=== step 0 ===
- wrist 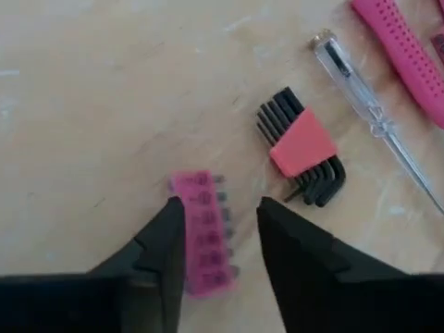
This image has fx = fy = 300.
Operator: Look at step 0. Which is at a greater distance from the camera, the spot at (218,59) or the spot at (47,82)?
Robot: the spot at (218,59)
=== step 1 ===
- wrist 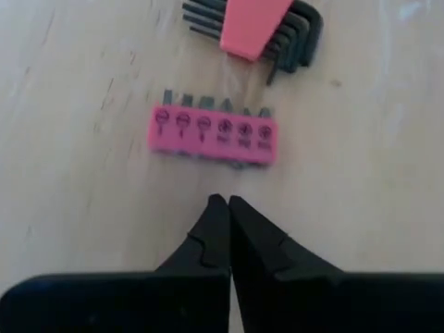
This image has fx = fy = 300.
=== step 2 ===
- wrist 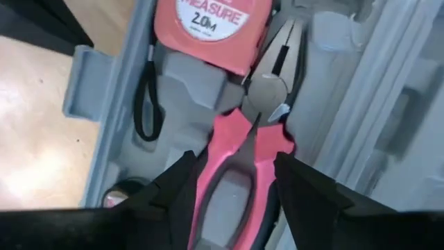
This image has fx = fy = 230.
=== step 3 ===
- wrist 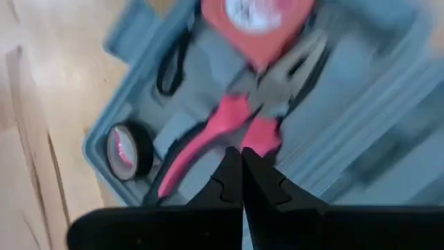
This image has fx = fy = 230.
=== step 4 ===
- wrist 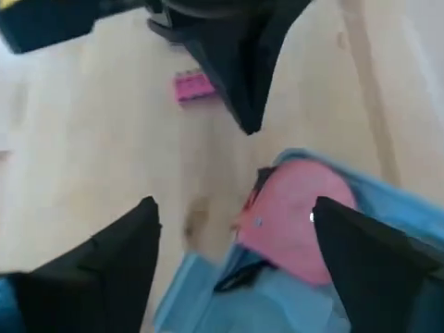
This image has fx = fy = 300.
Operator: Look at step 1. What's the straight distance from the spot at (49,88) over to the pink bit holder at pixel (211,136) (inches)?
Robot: 2.8 inches
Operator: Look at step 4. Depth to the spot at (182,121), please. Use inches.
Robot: 8.6 inches
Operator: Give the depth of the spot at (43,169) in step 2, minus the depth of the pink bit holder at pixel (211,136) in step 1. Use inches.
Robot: 2.6 inches
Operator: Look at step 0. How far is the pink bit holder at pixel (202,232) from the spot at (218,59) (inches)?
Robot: 3.5 inches
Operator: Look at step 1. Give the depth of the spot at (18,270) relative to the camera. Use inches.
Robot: 4.2 inches
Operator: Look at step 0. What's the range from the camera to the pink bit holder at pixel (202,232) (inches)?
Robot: 4.7 inches
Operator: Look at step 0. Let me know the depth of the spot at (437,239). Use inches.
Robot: 7.6 inches
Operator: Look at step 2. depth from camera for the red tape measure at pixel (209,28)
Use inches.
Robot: 4.3 inches
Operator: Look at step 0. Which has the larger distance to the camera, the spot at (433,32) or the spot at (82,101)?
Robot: the spot at (433,32)
